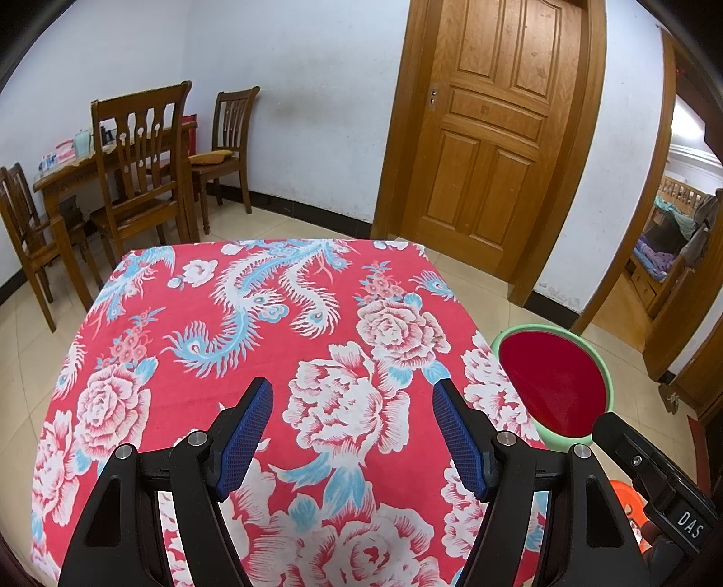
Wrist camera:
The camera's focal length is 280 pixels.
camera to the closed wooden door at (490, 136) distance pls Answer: Around 115.6 centimetres
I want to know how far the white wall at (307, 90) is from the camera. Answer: Around 124.1 centimetres
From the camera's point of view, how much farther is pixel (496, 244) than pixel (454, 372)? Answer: Around 117.9 centimetres
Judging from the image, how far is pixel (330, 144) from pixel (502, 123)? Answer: Around 98.0 centimetres
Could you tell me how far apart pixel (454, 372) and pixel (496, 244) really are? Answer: Around 145.9 centimetres
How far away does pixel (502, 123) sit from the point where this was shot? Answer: Around 108.1 centimetres
